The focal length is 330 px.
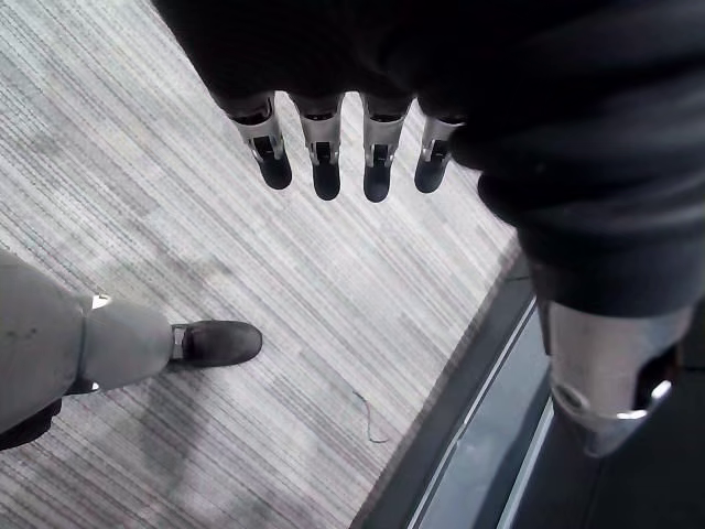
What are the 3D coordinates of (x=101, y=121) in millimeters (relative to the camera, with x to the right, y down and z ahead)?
(-391, -227, 501)

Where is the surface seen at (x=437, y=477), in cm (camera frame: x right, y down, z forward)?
(11.1, 30.3, 49.8)

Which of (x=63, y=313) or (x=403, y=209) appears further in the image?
(x=403, y=209)

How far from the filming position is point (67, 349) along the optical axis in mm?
206

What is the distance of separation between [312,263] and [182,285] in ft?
0.689

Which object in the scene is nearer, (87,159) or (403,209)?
(87,159)

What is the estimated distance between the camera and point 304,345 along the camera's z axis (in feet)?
1.882

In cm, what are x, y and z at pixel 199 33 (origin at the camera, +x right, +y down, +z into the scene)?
(-3.6, -5.3, 7.4)

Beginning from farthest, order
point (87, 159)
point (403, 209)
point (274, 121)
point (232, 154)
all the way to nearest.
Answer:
point (403, 209)
point (232, 154)
point (87, 159)
point (274, 121)

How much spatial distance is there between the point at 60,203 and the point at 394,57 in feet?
1.926

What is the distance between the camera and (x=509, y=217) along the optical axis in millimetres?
73

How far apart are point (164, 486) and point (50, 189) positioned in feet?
1.439

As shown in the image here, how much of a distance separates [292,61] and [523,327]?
65.8cm

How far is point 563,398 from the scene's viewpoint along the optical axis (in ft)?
0.300

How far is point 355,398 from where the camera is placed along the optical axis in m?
0.594

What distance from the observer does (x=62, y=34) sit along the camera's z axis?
495mm

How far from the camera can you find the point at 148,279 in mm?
493

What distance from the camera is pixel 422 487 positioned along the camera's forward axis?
0.501 meters

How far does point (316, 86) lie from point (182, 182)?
53.5 centimetres

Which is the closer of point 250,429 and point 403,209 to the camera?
point 250,429

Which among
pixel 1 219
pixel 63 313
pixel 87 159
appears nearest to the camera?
pixel 63 313

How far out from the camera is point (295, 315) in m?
0.576

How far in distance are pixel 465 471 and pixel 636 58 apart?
1.952 feet
